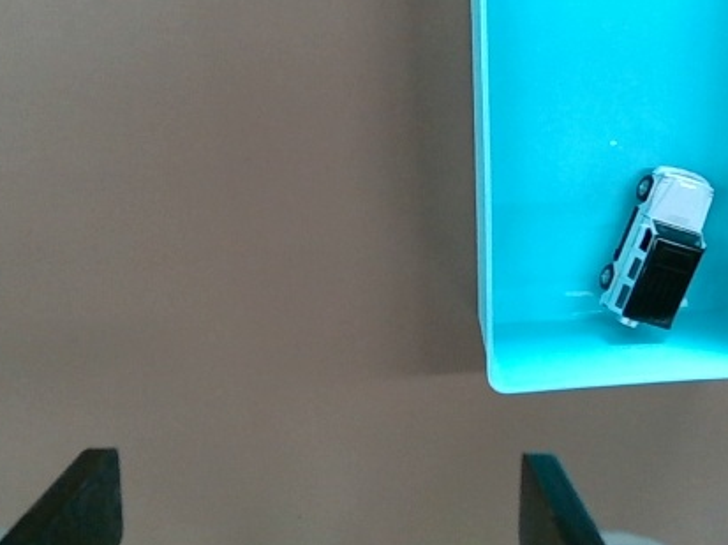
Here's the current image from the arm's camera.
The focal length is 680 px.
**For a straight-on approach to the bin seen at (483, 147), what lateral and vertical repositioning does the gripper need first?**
I'd say 8.8 centimetres right and 7.4 centimetres up.

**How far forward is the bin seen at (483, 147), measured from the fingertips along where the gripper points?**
That'd be 30.6 centimetres.

